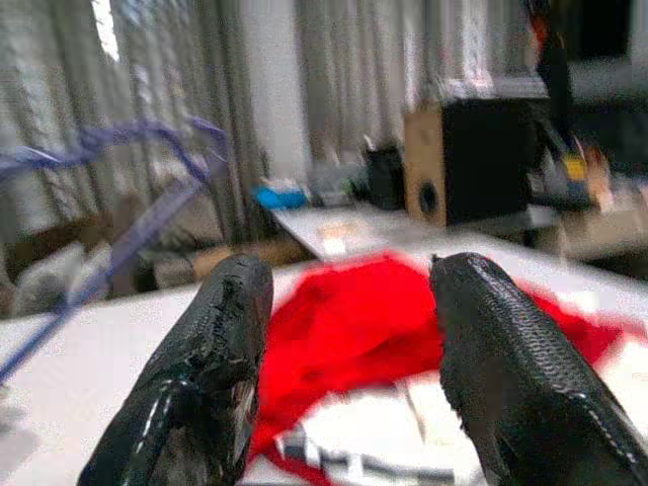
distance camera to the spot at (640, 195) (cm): 116
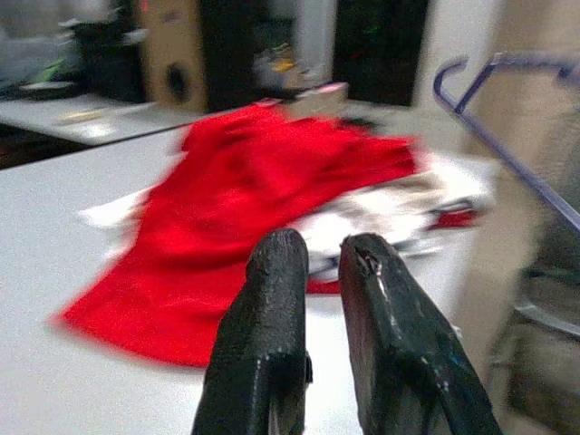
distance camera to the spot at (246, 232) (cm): 34
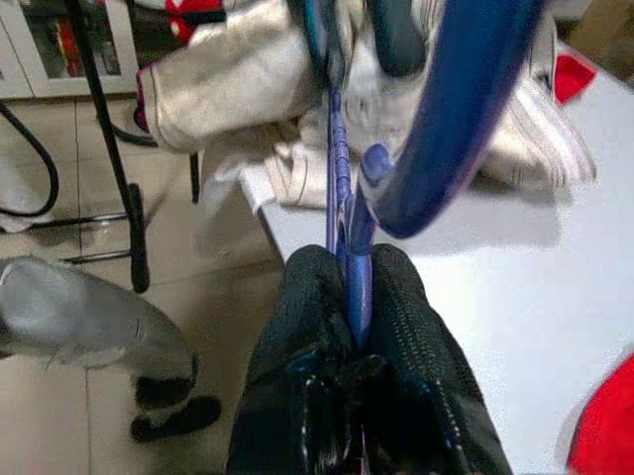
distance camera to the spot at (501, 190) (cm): 39
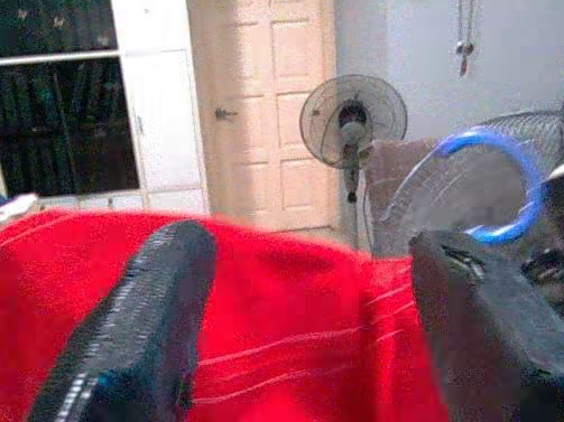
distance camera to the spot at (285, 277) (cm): 17
